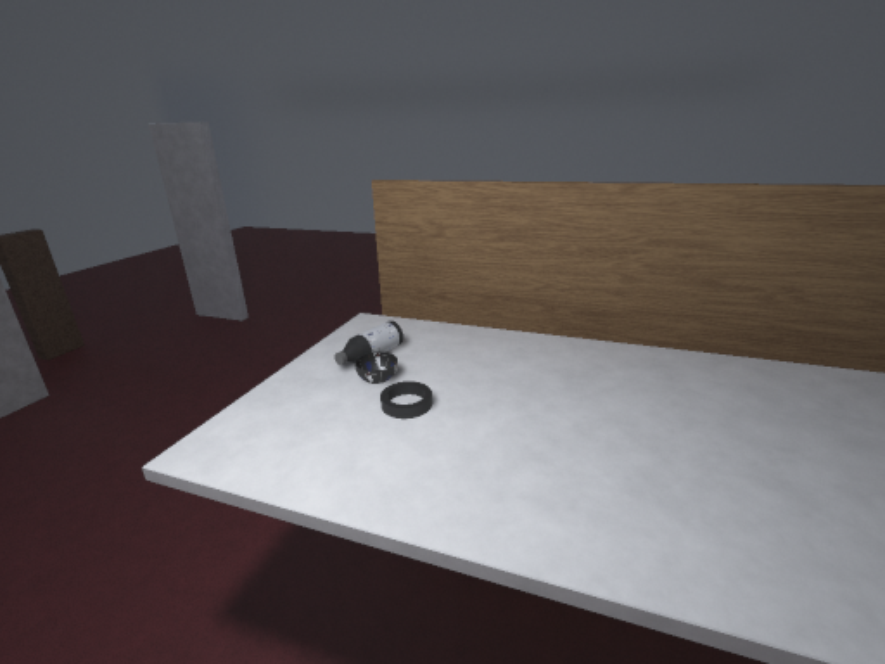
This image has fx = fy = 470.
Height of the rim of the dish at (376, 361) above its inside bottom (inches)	1.5 inches
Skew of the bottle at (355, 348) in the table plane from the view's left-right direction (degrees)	52 degrees
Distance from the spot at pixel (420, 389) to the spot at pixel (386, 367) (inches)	5.9 inches
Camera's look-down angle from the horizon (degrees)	23 degrees
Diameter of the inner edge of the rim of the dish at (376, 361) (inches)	3.6 inches
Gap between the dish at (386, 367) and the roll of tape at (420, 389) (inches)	1.6 inches
